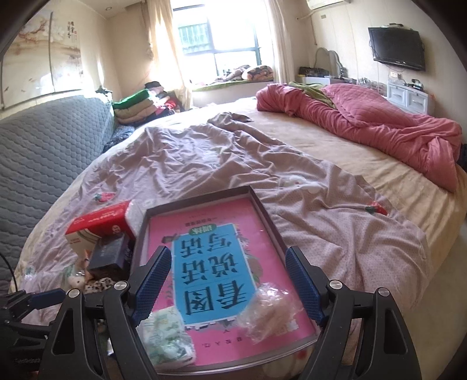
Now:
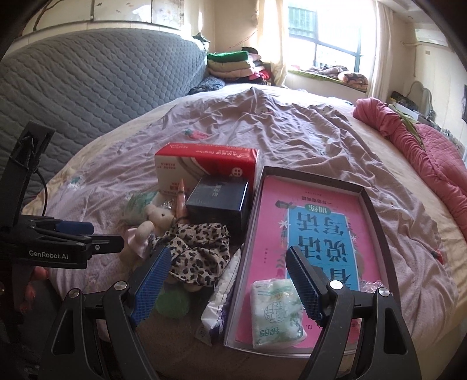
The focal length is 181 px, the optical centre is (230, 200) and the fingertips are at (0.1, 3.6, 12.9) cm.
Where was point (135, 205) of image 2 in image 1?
[65, 280]
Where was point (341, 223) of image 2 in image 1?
[228, 233]
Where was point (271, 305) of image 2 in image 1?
[153, 332]
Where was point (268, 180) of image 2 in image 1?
[154, 220]
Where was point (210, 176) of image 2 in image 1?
[102, 238]
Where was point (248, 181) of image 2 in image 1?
[125, 233]
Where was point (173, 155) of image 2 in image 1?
[74, 231]
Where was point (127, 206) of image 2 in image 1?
[62, 282]
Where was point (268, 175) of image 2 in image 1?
[152, 216]
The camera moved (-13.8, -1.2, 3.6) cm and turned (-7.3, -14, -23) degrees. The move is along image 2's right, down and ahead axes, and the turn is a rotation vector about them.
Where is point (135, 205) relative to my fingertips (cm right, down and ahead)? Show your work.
Same point in image 1: (65, 280)
Lens distortion: too large to triangulate
Depth by eye: about 25.9 cm
Right of the camera: about -15.1 cm
Down from the camera: about 0.9 cm
From the fingertips = (right, down, depth) - fingertips = (-15.1, 0.9, 25.9) - (0.1, 3.6, 12.9) = (-15.2, -2.7, 13.0) cm
Between the fingers? no
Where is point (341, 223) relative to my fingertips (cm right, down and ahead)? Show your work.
Same point in image 1: (228, 233)
Lens distortion: too large to triangulate
Depth by eye: about 26.9 cm
Right of the camera: about 19.4 cm
Down from the camera: about 4.0 cm
From the fingertips = (right, down, depth) - fingertips = (19.4, 4.0, 26.9) - (0.1, 3.6, 12.9) = (19.3, 0.4, 14.0) cm
Between the fingers? no
